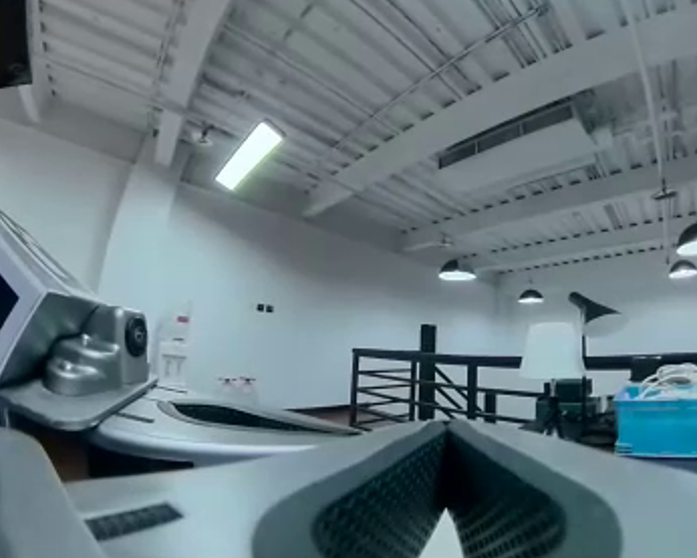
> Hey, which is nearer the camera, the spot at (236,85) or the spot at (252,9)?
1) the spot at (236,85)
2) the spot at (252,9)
2
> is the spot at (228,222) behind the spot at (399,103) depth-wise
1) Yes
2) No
1
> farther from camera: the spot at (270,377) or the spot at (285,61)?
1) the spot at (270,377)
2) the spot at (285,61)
1
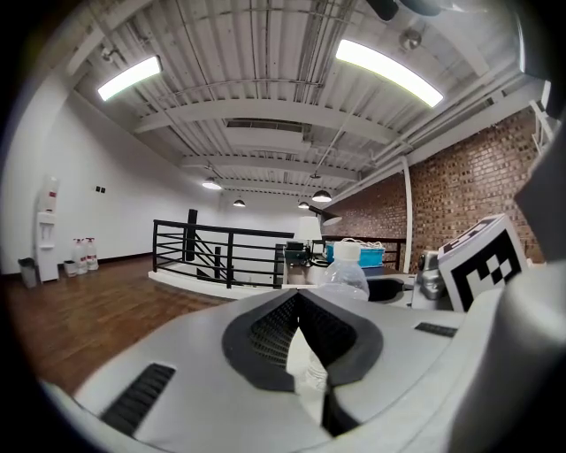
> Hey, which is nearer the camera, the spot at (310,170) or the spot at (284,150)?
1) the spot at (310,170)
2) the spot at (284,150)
2
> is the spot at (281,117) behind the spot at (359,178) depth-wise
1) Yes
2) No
2
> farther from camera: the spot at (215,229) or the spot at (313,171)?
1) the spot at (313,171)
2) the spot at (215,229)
1
